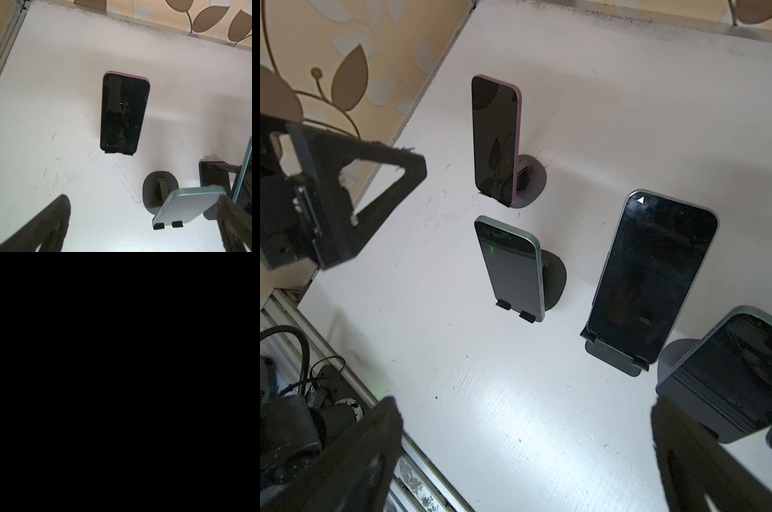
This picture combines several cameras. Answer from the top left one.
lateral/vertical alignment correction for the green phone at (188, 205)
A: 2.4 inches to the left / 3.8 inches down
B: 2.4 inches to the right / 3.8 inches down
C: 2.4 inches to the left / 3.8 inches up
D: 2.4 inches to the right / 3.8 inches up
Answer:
B
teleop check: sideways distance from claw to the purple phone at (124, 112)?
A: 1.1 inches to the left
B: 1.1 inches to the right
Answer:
A
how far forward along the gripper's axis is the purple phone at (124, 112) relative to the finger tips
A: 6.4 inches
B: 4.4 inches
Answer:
A
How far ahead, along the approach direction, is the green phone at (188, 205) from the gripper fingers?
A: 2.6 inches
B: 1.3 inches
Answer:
A
